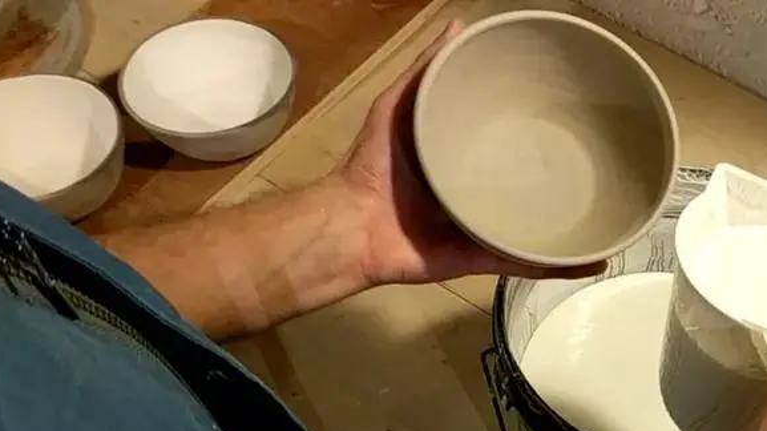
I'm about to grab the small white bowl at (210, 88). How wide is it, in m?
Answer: 0.129 m.
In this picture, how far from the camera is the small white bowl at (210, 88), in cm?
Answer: 166.6 cm.
